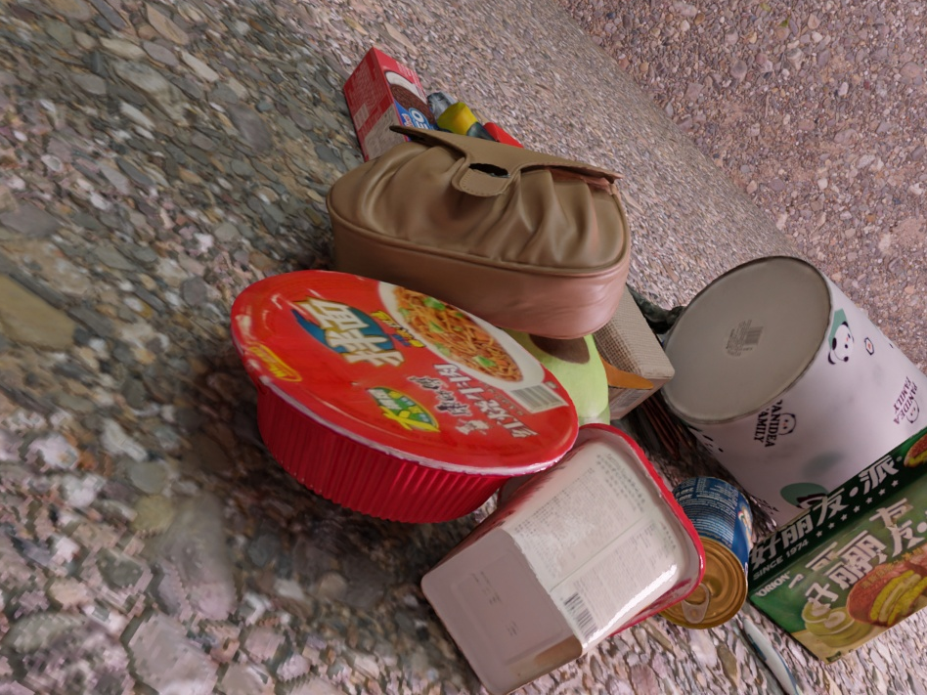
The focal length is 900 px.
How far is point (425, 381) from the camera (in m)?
0.46
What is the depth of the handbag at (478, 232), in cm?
61.7
